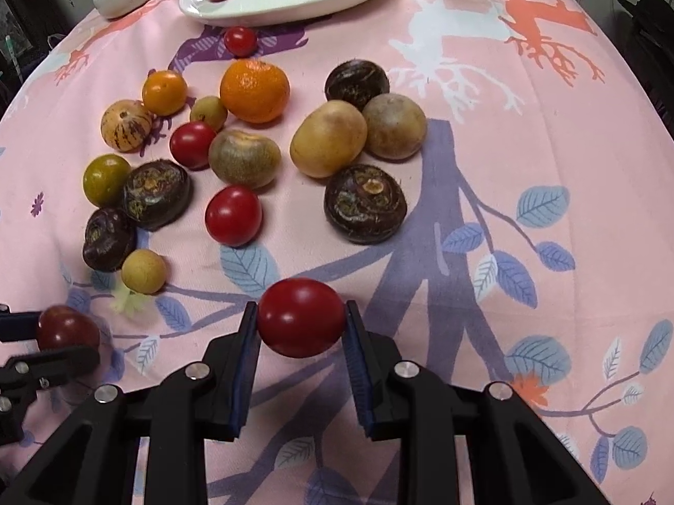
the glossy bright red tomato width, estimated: 3.1 cm
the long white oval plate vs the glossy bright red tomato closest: The glossy bright red tomato
